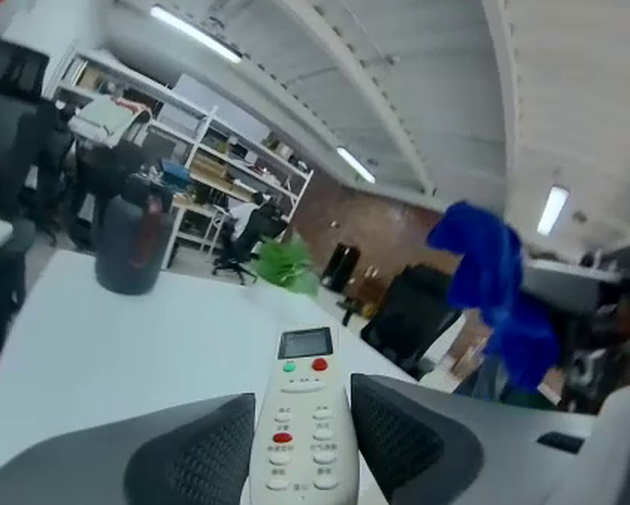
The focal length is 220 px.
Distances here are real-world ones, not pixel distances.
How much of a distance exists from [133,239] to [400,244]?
4.598 meters

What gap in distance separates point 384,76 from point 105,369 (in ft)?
10.110

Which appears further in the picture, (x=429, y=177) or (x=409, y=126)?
(x=429, y=177)

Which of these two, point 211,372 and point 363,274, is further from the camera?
point 363,274

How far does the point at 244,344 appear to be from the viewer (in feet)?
1.330

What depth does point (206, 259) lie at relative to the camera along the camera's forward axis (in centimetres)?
292.8

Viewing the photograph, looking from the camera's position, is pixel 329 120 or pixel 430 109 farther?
pixel 329 120

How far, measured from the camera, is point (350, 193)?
548.1cm

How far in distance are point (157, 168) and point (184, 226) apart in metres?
1.182

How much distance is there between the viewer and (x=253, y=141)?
3021mm

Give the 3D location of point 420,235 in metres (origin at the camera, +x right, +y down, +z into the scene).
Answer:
(2.067, -0.356, 4.264)

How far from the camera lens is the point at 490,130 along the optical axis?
2054 millimetres

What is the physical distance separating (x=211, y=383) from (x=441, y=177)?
176.83 inches

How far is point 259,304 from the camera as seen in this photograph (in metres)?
0.592

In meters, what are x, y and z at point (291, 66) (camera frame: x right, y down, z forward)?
(-0.273, -2.472, 2.554)

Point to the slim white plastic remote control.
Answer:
(302, 468)

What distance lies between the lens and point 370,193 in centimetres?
516.5

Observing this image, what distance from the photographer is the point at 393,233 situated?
4.601 metres
